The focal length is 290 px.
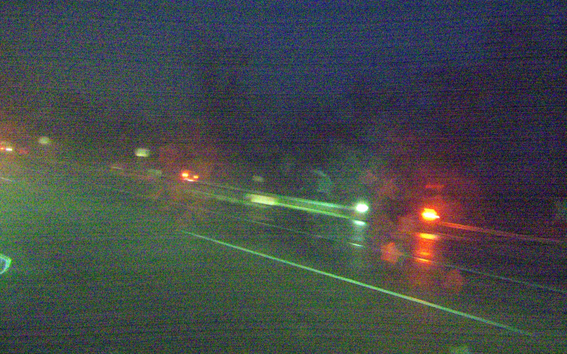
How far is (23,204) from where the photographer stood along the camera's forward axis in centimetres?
809

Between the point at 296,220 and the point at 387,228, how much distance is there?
4438mm

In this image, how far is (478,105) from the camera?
1325 millimetres

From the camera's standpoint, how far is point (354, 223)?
15.2 metres

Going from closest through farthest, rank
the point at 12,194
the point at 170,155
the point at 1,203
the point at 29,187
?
the point at 1,203, the point at 12,194, the point at 29,187, the point at 170,155

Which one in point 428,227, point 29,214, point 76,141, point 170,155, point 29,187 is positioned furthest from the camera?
point 76,141

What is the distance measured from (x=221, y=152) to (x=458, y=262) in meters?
50.7

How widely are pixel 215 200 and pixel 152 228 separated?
9.58 m

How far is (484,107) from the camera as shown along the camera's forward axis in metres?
1.50

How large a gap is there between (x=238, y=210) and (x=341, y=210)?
1588 centimetres

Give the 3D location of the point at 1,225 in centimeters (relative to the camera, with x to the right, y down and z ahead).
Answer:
(-561, 77, 576)

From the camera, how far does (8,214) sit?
6735mm

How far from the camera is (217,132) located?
54305 millimetres

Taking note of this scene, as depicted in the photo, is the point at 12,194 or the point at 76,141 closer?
the point at 12,194

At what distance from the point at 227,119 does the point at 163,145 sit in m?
28.0

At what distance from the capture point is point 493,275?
23.3ft

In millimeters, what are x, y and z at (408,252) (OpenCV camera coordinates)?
(3500, 1853, 8243)

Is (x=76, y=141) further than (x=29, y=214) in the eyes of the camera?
Yes

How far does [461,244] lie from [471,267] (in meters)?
5.30

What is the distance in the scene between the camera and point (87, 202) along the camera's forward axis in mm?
10090

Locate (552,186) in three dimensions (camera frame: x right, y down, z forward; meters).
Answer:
(25.76, 0.19, 28.08)

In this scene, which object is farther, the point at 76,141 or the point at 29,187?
the point at 76,141

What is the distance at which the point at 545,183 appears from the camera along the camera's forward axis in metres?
28.4
